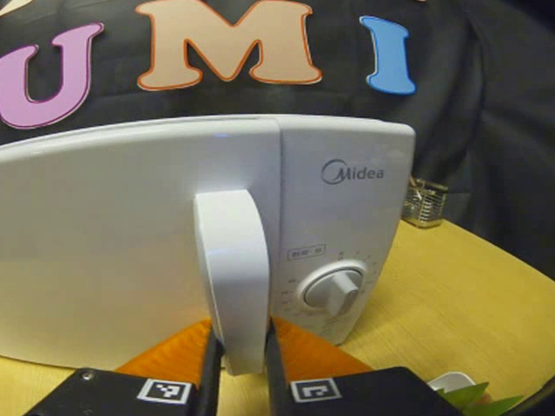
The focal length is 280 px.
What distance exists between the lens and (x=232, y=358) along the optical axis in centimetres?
11.8

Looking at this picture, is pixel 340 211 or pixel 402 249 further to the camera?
pixel 402 249

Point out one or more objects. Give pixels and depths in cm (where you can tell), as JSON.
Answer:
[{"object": "white microwave oven", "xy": [101, 248], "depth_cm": 10.5}, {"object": "vertical door handle", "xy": [229, 274], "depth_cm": 8.9}, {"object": "jar", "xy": [425, 201], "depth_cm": 49.3}, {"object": "yellow table", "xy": [465, 292]}]

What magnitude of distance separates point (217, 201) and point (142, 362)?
0.272 feet

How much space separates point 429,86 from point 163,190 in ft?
2.194

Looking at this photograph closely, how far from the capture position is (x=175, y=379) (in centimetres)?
7.9

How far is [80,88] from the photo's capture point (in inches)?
15.54

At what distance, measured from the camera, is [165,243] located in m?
0.112

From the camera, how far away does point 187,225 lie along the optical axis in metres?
0.111

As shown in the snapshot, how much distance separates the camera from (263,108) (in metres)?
0.527

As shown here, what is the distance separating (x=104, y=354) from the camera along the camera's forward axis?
139 mm

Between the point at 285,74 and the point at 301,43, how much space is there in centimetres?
8.9

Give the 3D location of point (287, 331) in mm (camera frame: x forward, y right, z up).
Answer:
(124, 6, -68)

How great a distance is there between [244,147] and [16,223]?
0.117m

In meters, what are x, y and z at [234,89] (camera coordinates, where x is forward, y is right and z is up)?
(0.496, -0.076, 0.265)

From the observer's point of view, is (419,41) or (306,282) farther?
(419,41)

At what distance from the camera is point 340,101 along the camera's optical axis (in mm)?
543

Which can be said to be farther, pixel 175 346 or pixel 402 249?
pixel 402 249
